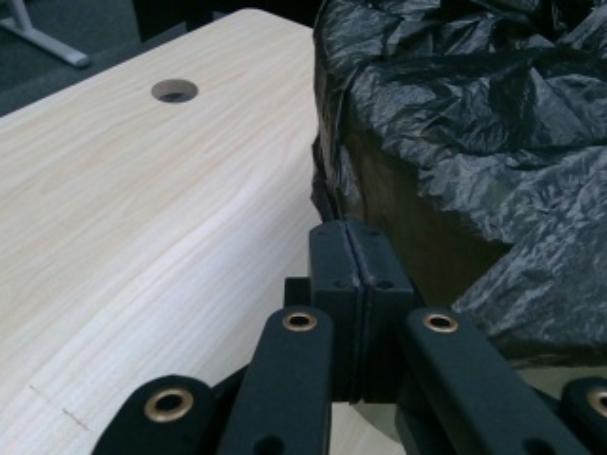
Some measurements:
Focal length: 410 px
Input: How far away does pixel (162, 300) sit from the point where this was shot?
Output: approximately 28.3 cm
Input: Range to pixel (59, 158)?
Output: approximately 36.4 cm
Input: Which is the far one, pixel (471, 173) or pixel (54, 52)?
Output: pixel (54, 52)
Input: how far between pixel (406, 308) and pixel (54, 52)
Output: approximately 207.8 cm
